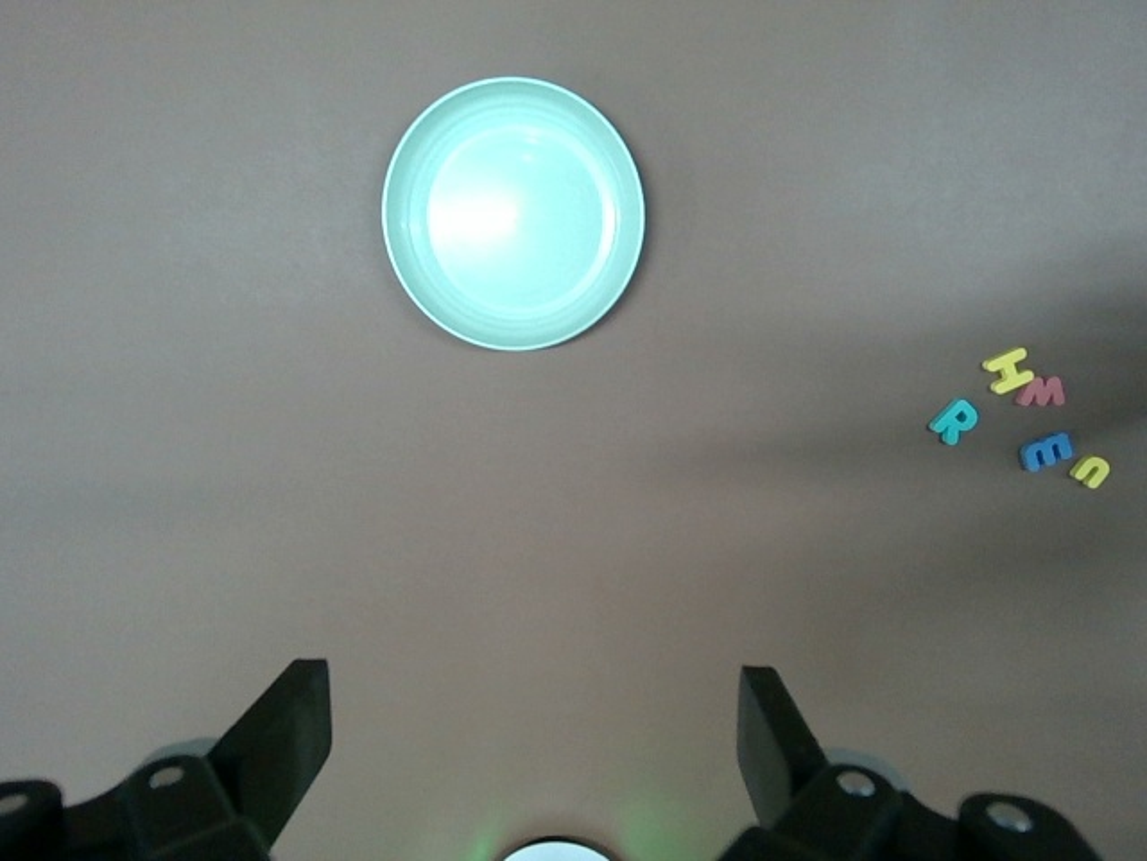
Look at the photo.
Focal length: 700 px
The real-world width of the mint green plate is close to 8 in.
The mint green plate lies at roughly 21 in from the camera.
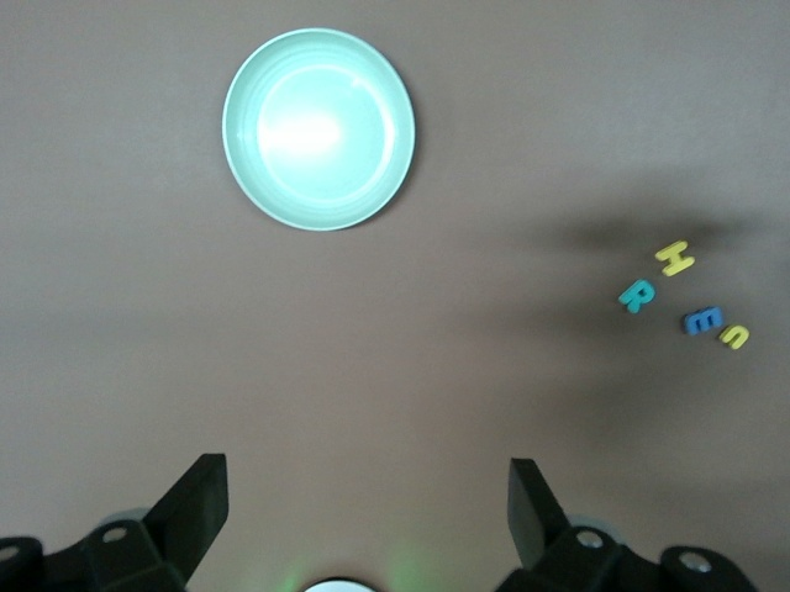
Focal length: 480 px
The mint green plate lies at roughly 20 in from the camera.
